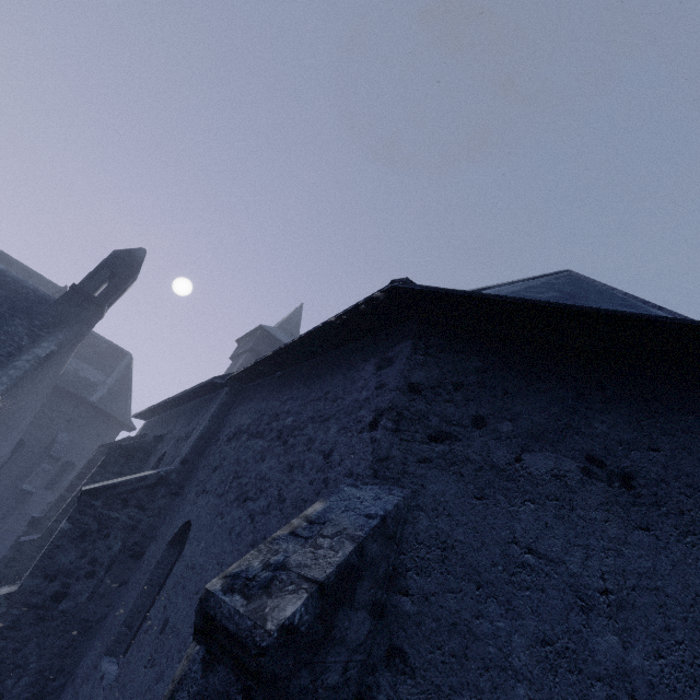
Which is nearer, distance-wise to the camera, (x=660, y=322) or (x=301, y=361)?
(x=660, y=322)

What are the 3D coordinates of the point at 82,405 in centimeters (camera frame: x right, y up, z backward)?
(-1606, -332, -2102)

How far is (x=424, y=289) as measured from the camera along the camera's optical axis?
12.4 ft

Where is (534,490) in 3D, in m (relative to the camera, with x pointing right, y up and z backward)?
(1.62, -1.24, -3.08)

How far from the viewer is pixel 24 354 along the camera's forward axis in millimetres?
10875

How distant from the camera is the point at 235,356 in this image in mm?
24594

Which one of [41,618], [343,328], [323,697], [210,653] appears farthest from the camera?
[41,618]

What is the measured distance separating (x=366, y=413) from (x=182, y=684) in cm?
262

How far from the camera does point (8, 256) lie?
2342 cm

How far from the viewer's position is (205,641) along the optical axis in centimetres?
208

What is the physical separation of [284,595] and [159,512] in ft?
21.6

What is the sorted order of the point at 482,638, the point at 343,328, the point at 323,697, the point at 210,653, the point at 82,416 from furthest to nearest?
the point at 82,416 > the point at 343,328 > the point at 482,638 > the point at 323,697 > the point at 210,653

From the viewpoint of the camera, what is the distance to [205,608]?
7.09 feet

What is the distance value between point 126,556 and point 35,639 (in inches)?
61.6

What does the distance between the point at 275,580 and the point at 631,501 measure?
291 centimetres

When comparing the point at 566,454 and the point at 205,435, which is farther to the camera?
the point at 205,435

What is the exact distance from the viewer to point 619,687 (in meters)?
2.31

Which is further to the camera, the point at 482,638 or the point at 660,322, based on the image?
the point at 660,322

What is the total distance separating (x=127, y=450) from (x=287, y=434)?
8210mm

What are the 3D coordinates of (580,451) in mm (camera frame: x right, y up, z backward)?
(2108, -926, -3205)

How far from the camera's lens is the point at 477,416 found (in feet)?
11.7

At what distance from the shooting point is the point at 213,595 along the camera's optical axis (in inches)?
85.6

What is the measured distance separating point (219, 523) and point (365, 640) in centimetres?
344
